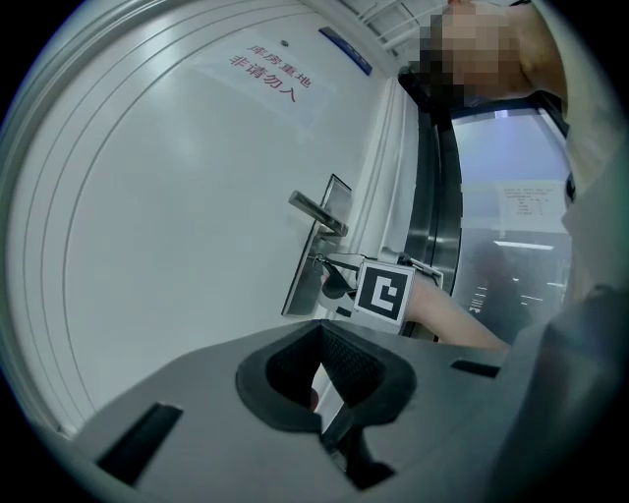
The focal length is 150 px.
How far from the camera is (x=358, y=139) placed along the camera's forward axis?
1.221ft

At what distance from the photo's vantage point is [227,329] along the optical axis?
8.86 inches

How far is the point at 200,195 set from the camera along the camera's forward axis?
190mm

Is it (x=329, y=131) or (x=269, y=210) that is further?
(x=329, y=131)

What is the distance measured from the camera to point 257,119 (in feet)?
0.720

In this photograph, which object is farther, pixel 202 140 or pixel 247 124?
pixel 247 124

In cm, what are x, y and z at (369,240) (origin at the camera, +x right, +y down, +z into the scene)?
(13.3, -2.6, 35.9)

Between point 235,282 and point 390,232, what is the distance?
41.3 cm

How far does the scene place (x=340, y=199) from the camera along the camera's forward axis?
343 mm

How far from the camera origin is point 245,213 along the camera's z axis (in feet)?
0.766

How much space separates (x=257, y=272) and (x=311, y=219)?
0.151 metres

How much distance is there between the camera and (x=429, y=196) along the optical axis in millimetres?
527

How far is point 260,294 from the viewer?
0.847 ft

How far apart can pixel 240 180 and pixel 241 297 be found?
20.3cm

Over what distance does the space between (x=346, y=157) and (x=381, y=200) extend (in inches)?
5.93

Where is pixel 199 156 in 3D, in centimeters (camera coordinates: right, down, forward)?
(-18.8, -15.1, 17.8)

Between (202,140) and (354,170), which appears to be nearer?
(202,140)

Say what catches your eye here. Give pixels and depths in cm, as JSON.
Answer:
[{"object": "lock plate", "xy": [306, 270], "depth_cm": 30.4}]
